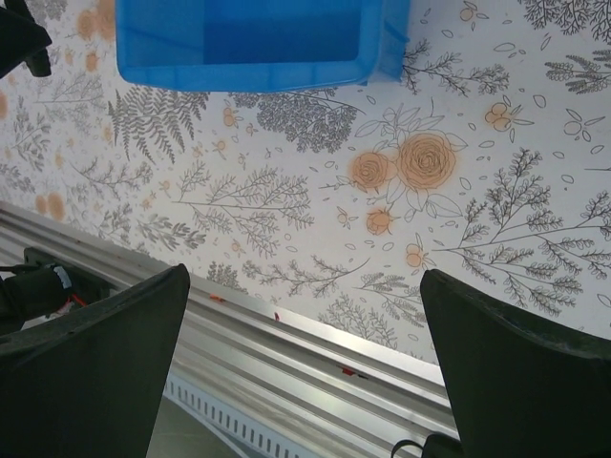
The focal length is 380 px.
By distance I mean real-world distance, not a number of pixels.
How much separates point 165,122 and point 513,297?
1.130 feet

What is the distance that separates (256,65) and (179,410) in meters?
0.414

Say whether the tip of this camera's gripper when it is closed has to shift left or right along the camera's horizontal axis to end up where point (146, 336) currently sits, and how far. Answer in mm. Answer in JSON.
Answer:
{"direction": "left", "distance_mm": 47}

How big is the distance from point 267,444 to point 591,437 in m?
0.385

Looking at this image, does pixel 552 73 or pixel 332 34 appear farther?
pixel 332 34

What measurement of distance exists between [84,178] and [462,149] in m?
0.441

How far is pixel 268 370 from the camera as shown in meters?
0.370

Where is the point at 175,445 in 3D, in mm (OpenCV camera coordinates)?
(-164, 269, 460)

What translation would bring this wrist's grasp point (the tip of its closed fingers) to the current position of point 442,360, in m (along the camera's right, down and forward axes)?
(0.048, 0.026, -0.022)

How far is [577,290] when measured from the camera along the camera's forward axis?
228 millimetres

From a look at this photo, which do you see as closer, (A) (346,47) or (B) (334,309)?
(A) (346,47)

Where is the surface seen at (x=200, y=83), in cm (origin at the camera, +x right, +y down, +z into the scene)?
(-6.9, -9.3, 24.2)

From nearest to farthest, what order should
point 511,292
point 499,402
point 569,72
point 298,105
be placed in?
point 499,402 → point 569,72 → point 511,292 → point 298,105

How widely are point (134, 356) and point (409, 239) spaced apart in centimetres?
21.2

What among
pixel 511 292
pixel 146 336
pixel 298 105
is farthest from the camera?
pixel 298 105

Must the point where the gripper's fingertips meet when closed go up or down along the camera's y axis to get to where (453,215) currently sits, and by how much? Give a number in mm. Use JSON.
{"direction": "up", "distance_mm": 28}

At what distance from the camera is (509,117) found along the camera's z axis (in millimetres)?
229

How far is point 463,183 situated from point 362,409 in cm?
20.9

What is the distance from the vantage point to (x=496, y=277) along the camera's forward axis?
0.249 m

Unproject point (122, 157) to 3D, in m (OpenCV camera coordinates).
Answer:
(-0.209, -0.079, 0.422)

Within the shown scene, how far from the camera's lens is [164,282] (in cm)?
12.6

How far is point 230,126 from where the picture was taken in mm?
338

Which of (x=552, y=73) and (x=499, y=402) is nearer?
(x=499, y=402)

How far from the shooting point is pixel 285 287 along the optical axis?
0.339 metres

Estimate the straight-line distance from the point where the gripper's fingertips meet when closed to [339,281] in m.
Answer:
0.166

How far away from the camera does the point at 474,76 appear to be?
0.770 ft

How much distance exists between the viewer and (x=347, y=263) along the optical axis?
0.304 metres
